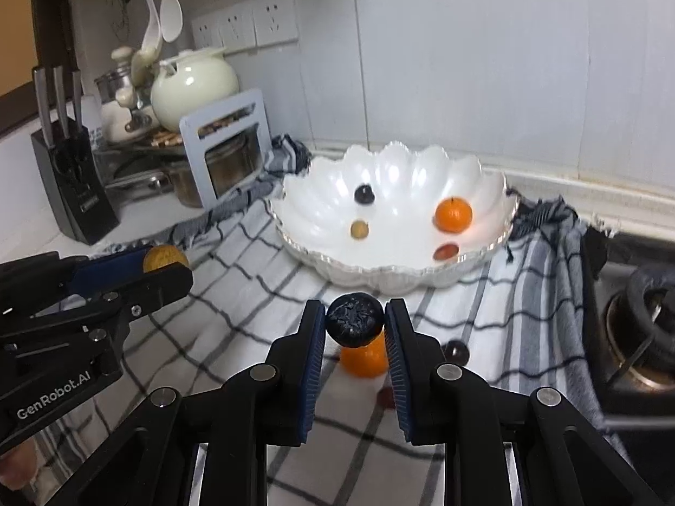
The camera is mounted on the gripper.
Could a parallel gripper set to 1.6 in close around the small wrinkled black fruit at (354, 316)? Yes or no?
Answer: Yes
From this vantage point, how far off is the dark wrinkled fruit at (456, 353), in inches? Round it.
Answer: 9 in
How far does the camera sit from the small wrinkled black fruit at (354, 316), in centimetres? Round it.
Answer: 11 cm
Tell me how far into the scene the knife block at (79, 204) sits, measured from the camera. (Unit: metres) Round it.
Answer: 0.44 m
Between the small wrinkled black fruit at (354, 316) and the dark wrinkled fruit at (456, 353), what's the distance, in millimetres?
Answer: 165 mm
